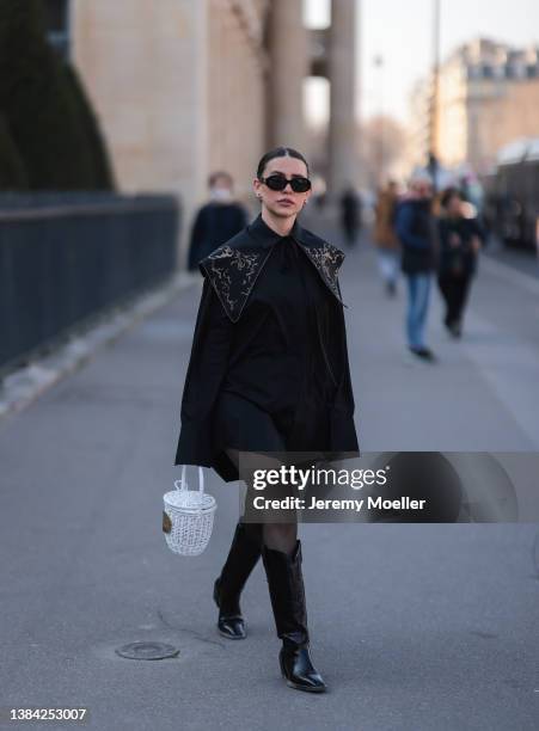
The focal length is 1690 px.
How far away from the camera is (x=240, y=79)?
5325cm

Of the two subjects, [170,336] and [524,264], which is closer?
[170,336]

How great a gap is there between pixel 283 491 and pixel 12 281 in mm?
8211

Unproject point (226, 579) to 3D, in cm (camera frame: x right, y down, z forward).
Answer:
(-16, 78, 611)

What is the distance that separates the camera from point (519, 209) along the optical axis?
50.6 meters

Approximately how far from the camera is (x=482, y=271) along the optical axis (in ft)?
121

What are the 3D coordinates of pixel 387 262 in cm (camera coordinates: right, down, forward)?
(191, -167, 2719)

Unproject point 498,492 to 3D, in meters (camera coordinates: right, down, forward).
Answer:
(0.75, 0.42, 5.50)

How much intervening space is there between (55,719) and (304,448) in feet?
4.00

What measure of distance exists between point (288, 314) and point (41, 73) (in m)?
16.1

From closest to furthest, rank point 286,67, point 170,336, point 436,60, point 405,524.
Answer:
point 405,524 → point 170,336 → point 436,60 → point 286,67

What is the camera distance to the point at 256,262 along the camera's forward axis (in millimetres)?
5512

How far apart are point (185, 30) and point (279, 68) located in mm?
44505

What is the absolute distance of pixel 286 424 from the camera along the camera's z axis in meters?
5.56

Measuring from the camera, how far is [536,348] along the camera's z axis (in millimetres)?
18531

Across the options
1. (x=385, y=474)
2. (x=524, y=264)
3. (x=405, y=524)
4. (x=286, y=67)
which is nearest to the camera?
(x=385, y=474)

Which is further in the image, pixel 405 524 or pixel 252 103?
pixel 252 103

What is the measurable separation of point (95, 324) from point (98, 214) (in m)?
1.30

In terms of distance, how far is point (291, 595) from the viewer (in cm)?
554

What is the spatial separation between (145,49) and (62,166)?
13014 mm

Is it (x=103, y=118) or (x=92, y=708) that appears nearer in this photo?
(x=92, y=708)

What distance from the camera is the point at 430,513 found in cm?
518

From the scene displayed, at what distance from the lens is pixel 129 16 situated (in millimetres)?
33750
